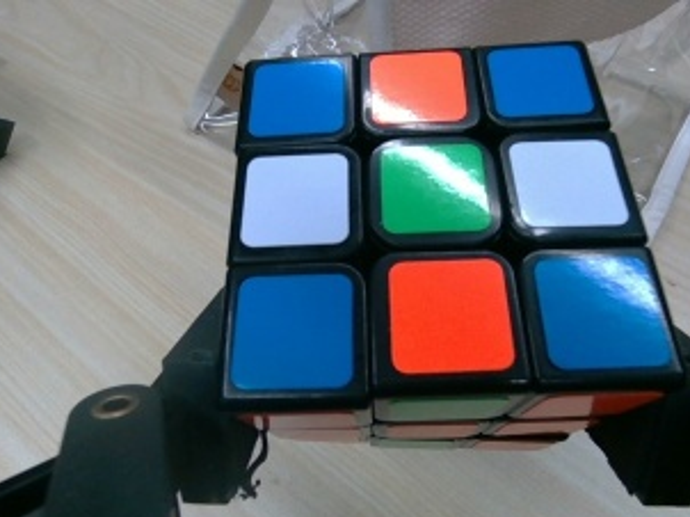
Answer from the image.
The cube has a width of 1.9 cm.
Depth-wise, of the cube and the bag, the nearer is the cube.
